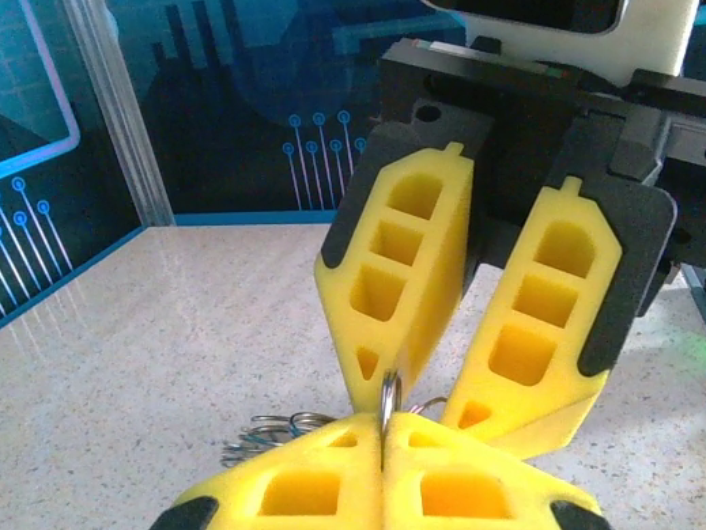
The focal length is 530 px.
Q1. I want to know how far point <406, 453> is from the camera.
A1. About 3.0 inches.

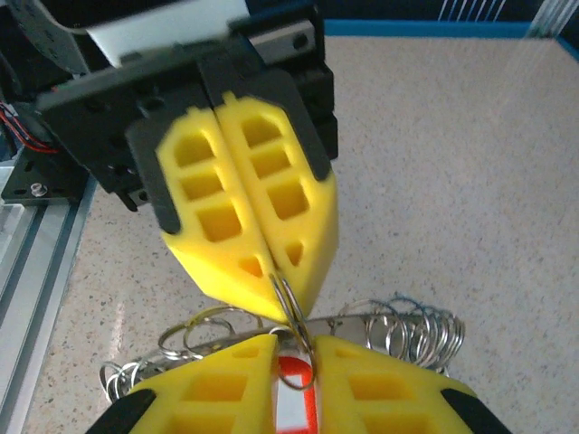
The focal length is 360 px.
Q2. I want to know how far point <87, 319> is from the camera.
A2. About 11.0 inches.

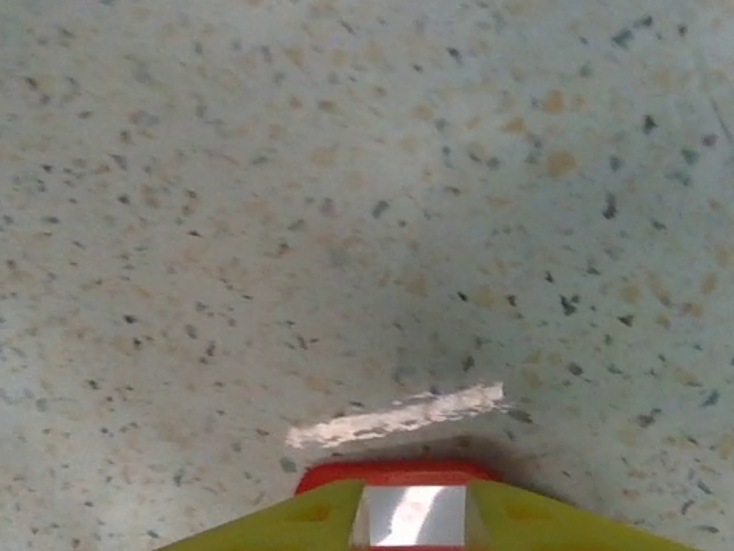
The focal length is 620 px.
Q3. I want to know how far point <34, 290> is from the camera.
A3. About 5.3 inches.

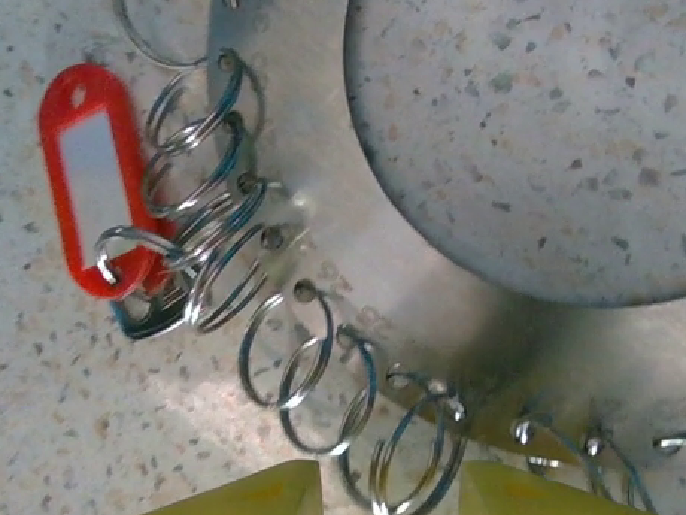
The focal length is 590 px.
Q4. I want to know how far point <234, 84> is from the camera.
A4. About 4.3 inches.

